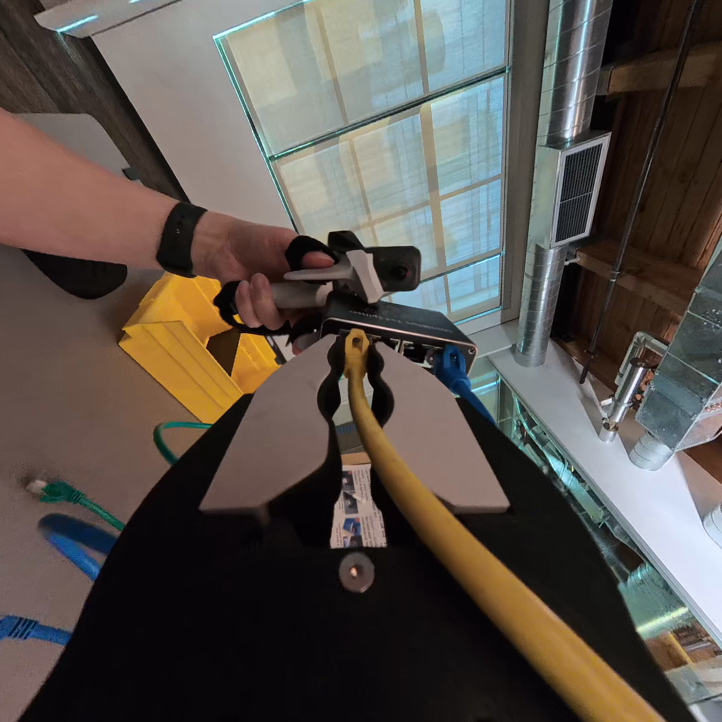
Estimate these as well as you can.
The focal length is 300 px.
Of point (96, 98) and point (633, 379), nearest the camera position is point (96, 98).
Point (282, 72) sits 215 centimeters from the camera.
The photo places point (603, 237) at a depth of 281 centimeters.
